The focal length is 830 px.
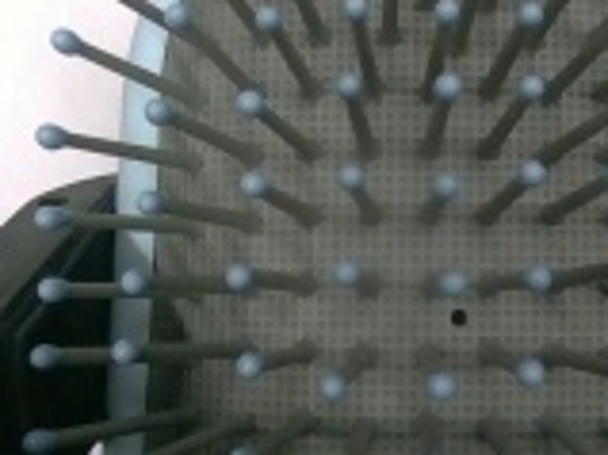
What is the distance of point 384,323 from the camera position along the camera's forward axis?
7.9 cm

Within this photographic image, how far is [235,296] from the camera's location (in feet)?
0.27

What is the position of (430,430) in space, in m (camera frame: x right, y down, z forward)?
(0.012, 0.018, 0.076)

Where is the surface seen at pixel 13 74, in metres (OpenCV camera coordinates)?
(-0.056, -0.030, 0.166)

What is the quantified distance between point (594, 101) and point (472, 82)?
0.01 metres

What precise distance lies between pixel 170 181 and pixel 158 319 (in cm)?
1.3

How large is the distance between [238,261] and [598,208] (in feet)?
0.12

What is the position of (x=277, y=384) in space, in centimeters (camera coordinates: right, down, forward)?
(-0.2, 1.5, 8.0)

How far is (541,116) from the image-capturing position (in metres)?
0.08

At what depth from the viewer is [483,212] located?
0.08m

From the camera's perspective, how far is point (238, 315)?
81 millimetres

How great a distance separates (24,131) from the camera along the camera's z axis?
16.4 cm

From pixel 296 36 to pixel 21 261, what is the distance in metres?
0.03

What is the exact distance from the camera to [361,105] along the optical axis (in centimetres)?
7.6

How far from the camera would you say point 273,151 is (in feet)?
0.27

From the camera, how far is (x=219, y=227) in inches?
3.20

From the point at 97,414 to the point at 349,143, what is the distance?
0.115ft
